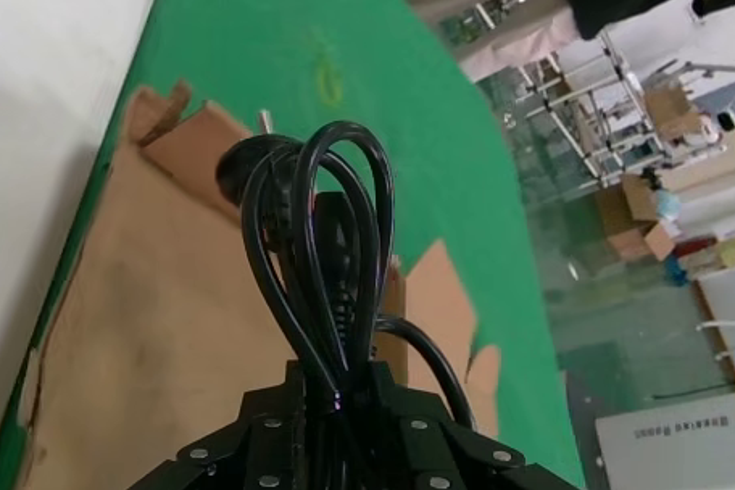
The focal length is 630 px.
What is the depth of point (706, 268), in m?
5.502
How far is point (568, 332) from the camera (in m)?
3.111
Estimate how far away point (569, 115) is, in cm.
492.6
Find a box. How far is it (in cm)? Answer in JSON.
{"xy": [626, 207], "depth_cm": 480.1}
